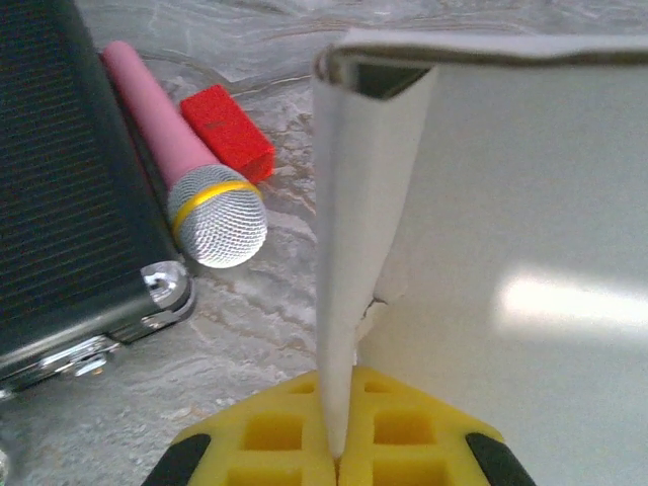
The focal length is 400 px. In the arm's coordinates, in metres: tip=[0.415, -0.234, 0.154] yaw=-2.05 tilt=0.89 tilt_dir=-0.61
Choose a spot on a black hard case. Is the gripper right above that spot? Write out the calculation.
Black hard case: pixel (61, 203)
Where the gripper would land: (295, 412)
Error right in the picture: about -0.109 m
Error up in the picture: about 0.080 m
Picture right, in the arm's axes = (cos(yaw), sin(yaw)) = (cos(-2.05), sin(-2.05)) = (-0.461, -0.887)
Picture up, in the arm's axes = (-sin(yaw), cos(yaw)) = (0.887, -0.461)
Move = error right * picture right + error up * picture up = -0.109 * (-0.461, -0.887) + 0.080 * (0.887, -0.461) = (0.121, 0.060) m
Target = tip + move = (0.415, -0.234) + (0.121, 0.060) = (0.536, -0.174) m
Distance to move = sqrt(0.121^2 + 0.060^2) = 0.135 m
Lined up (within 0.02 m)? 0.135 >= 0.02, so no
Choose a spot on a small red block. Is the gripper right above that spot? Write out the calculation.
Small red block: pixel (228, 133)
Where the gripper would land: (295, 412)
Error right in the picture: about -0.049 m
Error up in the picture: about 0.154 m
Picture right, in the arm's axes = (cos(yaw), sin(yaw)) = (cos(-2.05), sin(-2.05)) = (-0.461, -0.887)
Picture up, in the arm's axes = (-sin(yaw), cos(yaw)) = (0.887, -0.461)
Move = error right * picture right + error up * picture up = -0.049 * (-0.461, -0.887) + 0.154 * (0.887, -0.461) = (0.159, -0.028) m
Target = tip + move = (0.415, -0.234) + (0.159, -0.028) = (0.574, -0.262) m
Distance to move = sqrt(0.159^2 + (-0.028)^2) = 0.161 m
Lined up (within 0.02 m)? 0.161 >= 0.02, so no
